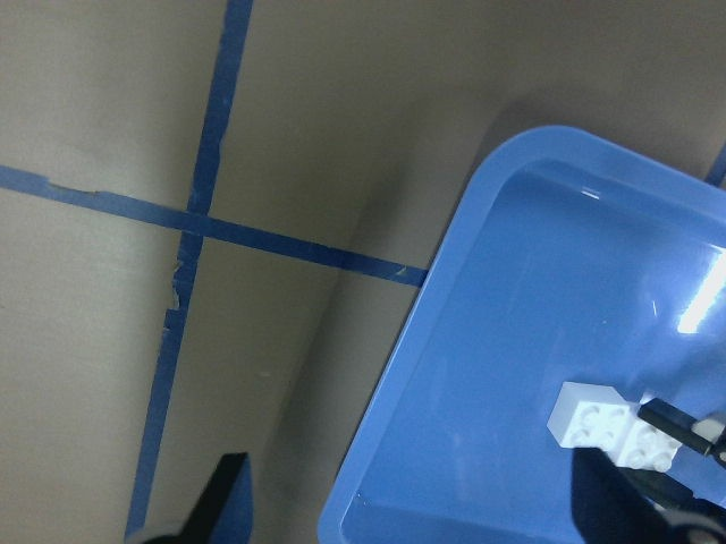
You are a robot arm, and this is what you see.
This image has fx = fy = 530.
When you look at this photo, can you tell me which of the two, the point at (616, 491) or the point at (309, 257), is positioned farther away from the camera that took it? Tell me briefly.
It's the point at (309, 257).
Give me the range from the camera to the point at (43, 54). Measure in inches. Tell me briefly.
Estimated at 8.2 in.
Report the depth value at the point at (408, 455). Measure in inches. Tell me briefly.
It's about 12.2 in away.
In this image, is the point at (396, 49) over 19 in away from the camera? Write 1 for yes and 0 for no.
0
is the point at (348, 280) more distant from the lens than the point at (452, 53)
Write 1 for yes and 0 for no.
1
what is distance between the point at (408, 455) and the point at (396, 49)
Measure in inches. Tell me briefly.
Looks like 8.7 in.
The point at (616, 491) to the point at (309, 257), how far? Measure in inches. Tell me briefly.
They're about 6.7 in apart.
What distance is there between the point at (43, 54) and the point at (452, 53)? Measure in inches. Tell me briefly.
Just about 6.6 in.
